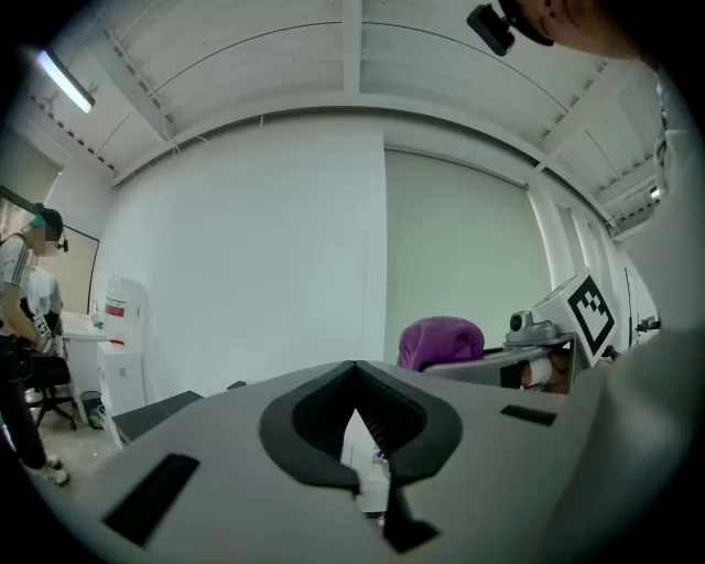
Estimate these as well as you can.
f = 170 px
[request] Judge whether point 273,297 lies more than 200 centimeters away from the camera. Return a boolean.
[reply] False
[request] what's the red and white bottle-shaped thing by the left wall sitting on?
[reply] it's on top of a white cabinet.
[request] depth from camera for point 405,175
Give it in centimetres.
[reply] Approximately 107.5 centimeters
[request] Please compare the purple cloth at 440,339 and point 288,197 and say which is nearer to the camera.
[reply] The purple cloth at 440,339
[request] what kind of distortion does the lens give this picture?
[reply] wide fisheye with dark corners
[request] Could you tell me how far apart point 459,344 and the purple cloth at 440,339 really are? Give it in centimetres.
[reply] Approximately 2.1 centimeters
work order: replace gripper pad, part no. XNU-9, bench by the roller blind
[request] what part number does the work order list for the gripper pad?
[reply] the work order lists part number XNU-9.
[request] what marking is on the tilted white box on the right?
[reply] it has a black and white square marker that looks like a fiducial tag.
